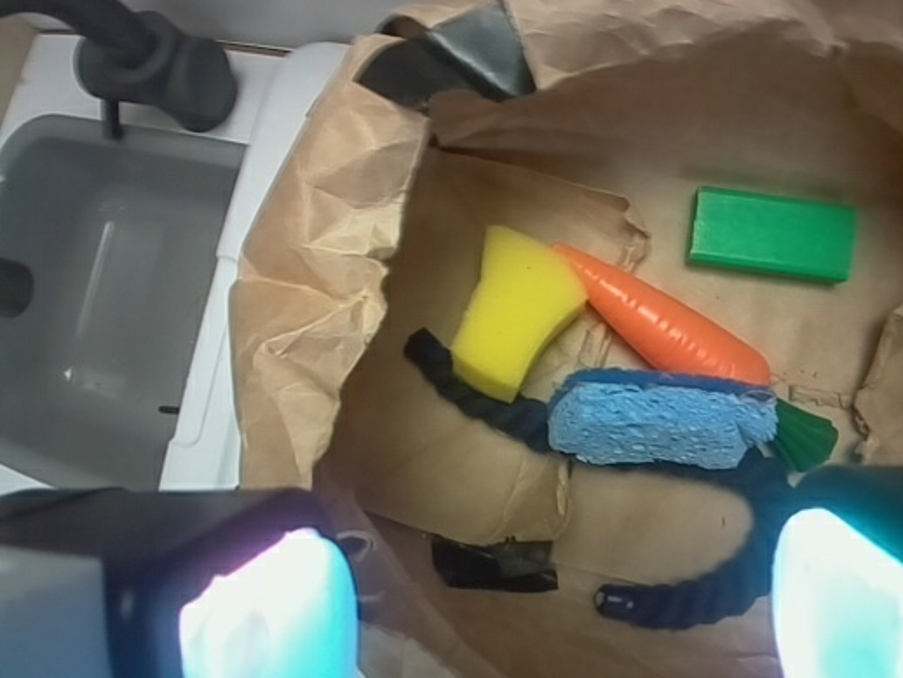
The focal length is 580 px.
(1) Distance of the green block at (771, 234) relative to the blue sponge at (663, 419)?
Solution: 9.0 centimeters
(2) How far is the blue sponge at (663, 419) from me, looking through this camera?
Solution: 18.4 centimeters
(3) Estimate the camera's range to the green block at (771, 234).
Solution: 22.0 centimeters
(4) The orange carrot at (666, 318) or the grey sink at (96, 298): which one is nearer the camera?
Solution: The orange carrot
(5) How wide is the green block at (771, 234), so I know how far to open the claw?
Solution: 3.1 centimeters
